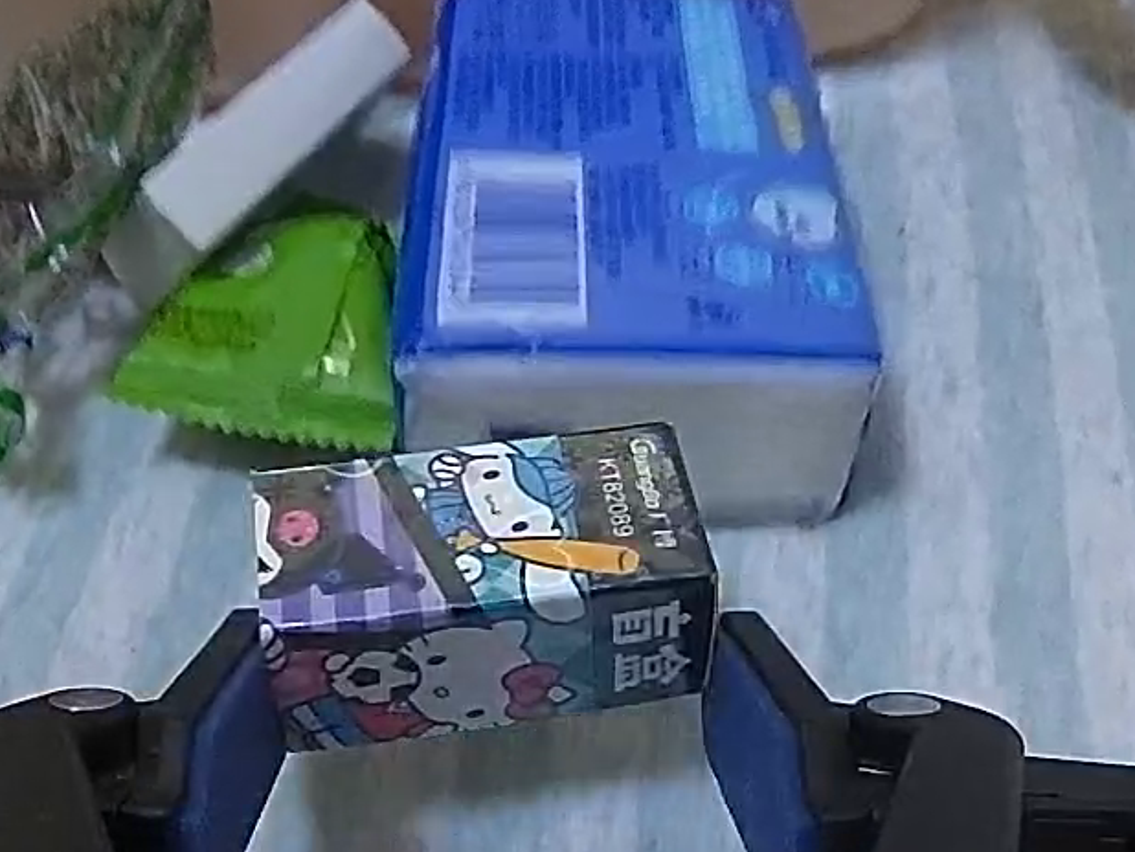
- would the white box at (269, 142) travel farther from the camera or closer to it on its way to the small cartoon box at (487, 584)?
A. farther
B. closer
- B
- quick one: does the blue tissue pack move right or left to get to the white box at (269, 142)?
A. right
B. left
- B
- Does the small cartoon box at (487, 584) have a width below 5 cm?
A. Yes
B. No
- A
- the move from the blue tissue pack at (636, 217) to the green packet at (269, 346) in camera left/right, up/down, forward/back?
A. right 6 cm, down 2 cm, forward 1 cm
B. left 6 cm, down 2 cm, forward 1 cm
- B
- Can you tell whether the small cartoon box at (487, 584) is farther from the camera or closer to it than the dried-herb bag at (83, 142)?
A. farther
B. closer
- B
- Given that the small cartoon box at (487, 584) won't move, must the white box at (269, 142) go left or right to reach it?
A. right
B. left
- A
- In this photo, which way must the green packet travel vertically to reach the white box at (269, 142): up or down?
A. up
B. down
- A
